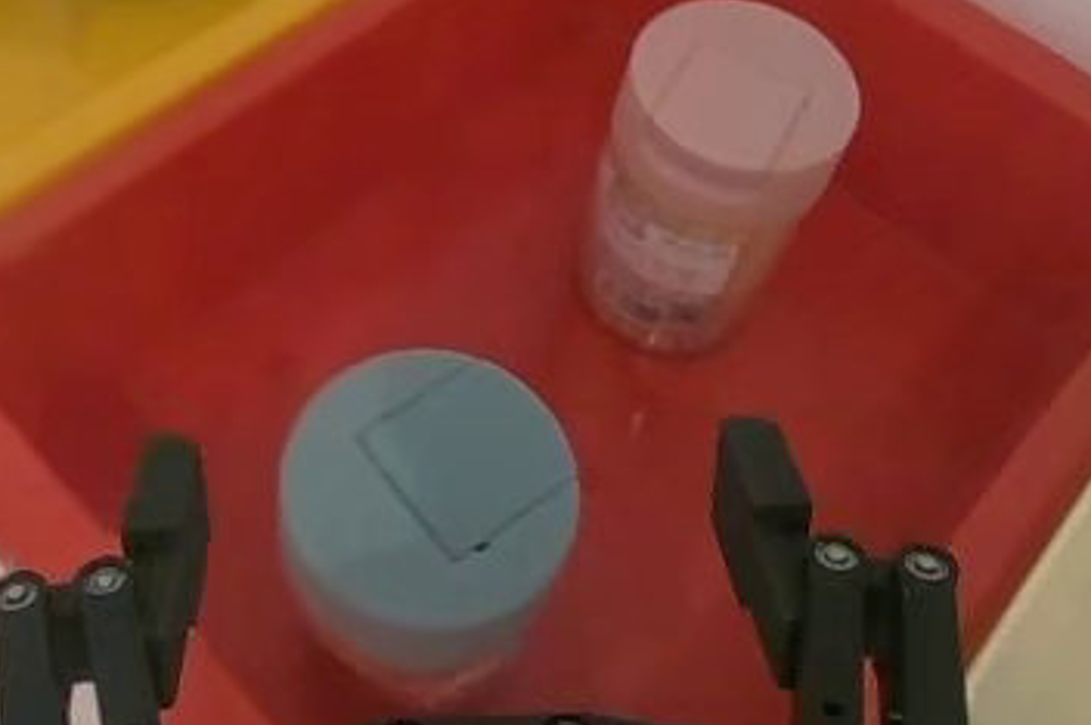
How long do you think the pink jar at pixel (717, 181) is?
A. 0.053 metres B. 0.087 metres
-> B
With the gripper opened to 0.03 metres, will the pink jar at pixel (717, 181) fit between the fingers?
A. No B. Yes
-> A
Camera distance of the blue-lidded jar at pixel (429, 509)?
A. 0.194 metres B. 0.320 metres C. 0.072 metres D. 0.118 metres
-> A
